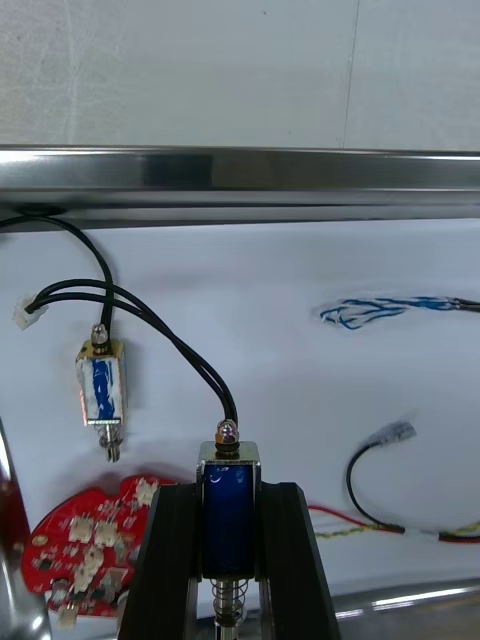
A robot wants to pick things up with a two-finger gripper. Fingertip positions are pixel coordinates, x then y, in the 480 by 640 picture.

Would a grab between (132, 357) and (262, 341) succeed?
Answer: No

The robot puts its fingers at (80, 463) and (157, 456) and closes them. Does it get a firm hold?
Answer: No

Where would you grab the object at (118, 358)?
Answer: [[57, 396], [157, 390]]

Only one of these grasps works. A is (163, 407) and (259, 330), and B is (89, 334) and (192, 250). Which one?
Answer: A

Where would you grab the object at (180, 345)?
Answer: [[175, 389], [228, 336]]

